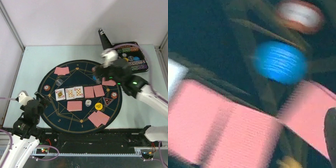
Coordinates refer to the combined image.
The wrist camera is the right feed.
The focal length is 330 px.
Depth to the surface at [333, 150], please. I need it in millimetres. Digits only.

139

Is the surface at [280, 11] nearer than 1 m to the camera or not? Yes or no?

yes

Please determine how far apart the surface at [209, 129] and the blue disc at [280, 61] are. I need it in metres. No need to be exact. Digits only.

0.12

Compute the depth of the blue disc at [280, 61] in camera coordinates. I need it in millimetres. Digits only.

425

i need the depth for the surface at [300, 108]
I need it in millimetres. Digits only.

414

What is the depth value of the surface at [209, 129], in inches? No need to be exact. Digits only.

16

